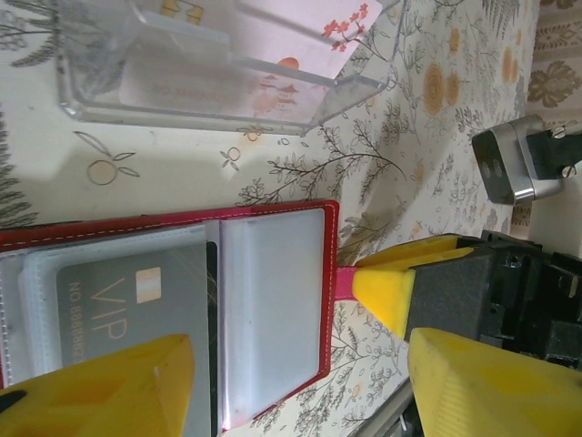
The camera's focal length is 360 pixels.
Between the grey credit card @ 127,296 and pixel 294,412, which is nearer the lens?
grey credit card @ 127,296
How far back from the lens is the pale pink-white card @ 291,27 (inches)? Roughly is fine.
5
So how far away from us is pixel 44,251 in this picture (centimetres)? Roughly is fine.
10
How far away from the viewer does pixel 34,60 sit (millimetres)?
95
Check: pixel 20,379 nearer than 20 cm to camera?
yes
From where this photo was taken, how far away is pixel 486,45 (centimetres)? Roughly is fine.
36
